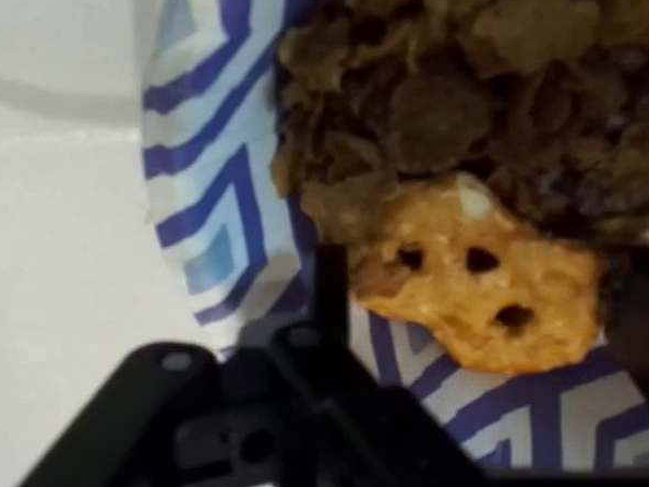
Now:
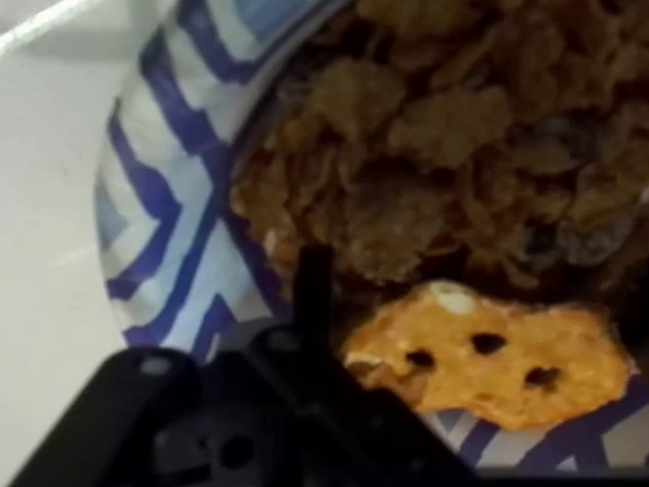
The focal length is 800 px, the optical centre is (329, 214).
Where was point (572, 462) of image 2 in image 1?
[524, 414]
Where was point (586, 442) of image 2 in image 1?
[545, 399]
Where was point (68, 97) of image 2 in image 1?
out of view
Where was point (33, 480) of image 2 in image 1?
on the gripper
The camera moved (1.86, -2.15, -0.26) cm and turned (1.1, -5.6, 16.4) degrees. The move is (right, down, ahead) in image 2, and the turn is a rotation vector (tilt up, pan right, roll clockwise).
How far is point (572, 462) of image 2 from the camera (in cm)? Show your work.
Same point in image 1: (524, 414)
Lens distortion: small
Without the rotation = (524, 414) rotated by (-1.1, 5.6, -16.4) degrees = (662, 360)
Shift in y = 360 − 462 = -102 px
Pixels from centre = 360 − 214 = 146 px
Depth = (focal length × move down − pixels from centre × move ahead) ÷ shift = (800 × (-2.15) − 146 × (-0.26)) ÷ (-102) = (-1720 − (-37.96)) ÷ (-102) = -1682.04 ÷ (-102) = 16.5 cm
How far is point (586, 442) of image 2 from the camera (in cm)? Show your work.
Same point in image 1: (545, 399)
Lens distortion: small
Without the rotation = (545, 399) rotated by (-1.1, 5.6, -16.4) degrees = (680, 339)
Shift in y = 339 − 442 = -103 px
Pixels from centre = 339 − 214 = 125 px
Depth = (focal length × move down − pixels from centre × move ahead) ÷ shift = (800 × (-2.15) − 125 × (-0.26)) ÷ (-103) = (-1720 − (-32.5)) ÷ (-103) = -1687.5 ÷ (-103) = 16.4 cm
